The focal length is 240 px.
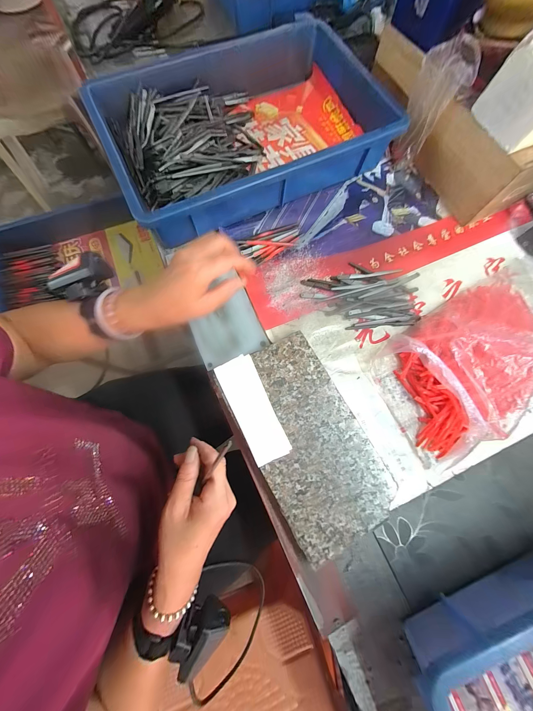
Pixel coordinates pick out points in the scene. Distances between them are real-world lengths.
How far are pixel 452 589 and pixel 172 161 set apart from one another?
2.150 ft

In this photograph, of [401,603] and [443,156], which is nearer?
[401,603]

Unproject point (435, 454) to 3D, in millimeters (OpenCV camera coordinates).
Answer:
(221, 130, 312)

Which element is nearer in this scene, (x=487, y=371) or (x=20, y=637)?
(x=20, y=637)

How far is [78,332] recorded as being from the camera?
308mm

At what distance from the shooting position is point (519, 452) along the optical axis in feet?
1.03

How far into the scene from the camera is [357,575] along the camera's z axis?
0.907 ft

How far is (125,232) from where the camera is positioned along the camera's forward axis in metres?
0.59

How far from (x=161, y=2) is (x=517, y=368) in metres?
0.95

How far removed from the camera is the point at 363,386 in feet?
1.09

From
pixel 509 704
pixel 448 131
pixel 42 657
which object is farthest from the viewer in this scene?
pixel 448 131

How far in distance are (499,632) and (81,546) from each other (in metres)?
0.40

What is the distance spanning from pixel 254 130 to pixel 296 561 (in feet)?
2.23

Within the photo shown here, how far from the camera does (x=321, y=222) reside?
1.304ft

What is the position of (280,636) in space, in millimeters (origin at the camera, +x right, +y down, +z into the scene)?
(24, 492, 418)

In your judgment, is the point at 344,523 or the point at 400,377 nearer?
the point at 344,523

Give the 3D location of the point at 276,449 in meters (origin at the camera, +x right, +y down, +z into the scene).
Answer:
(0.012, 0.111, 0.282)

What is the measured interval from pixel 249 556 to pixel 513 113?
27.60 inches

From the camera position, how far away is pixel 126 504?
308 millimetres

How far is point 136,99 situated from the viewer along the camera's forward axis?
1.268 ft

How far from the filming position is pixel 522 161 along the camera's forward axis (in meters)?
0.31

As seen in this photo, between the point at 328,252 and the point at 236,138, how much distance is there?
27.4 cm

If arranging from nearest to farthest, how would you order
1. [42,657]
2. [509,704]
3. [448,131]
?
1. [42,657]
2. [509,704]
3. [448,131]
